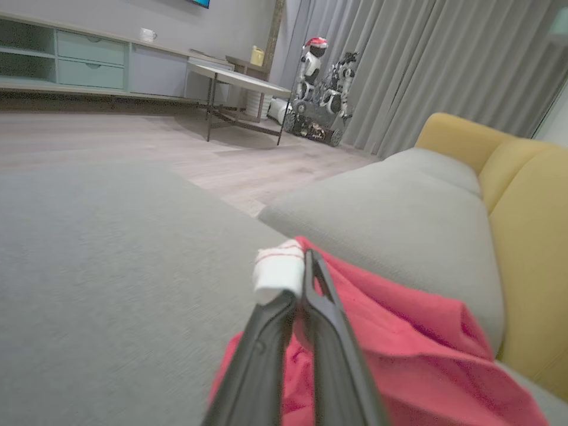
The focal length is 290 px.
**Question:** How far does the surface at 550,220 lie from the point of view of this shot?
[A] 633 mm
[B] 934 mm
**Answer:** A

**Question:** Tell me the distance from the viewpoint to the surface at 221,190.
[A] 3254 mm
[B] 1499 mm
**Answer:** B

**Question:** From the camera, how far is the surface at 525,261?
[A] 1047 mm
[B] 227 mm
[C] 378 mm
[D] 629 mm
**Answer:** D

